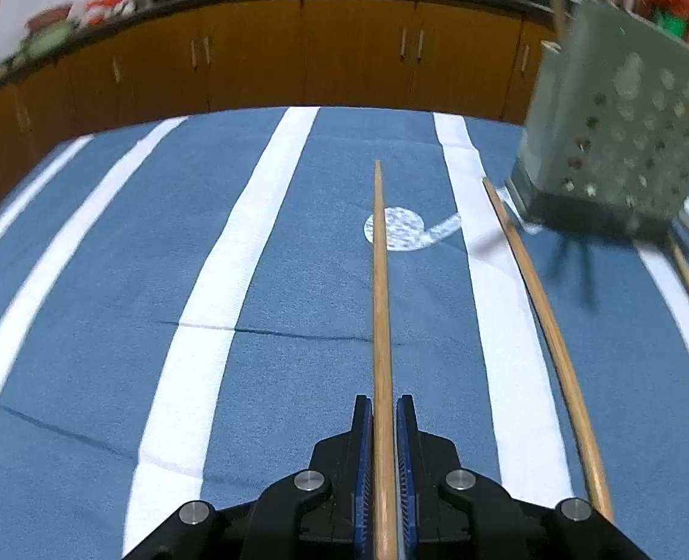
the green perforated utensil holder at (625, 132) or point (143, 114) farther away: Point (143, 114).
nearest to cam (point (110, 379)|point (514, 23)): Point (110, 379).
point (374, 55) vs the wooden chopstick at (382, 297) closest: The wooden chopstick at (382, 297).
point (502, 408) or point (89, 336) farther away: Point (89, 336).
